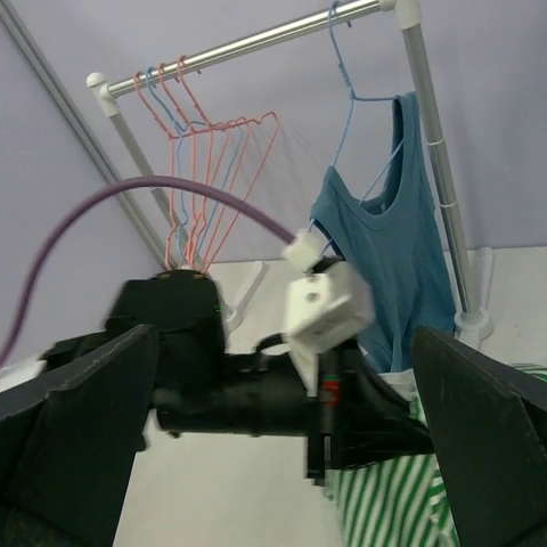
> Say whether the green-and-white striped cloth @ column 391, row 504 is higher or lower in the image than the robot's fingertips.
Lower
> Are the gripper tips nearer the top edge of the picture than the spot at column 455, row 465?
Yes
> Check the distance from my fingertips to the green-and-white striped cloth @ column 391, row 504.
Approx. 23.8 centimeters
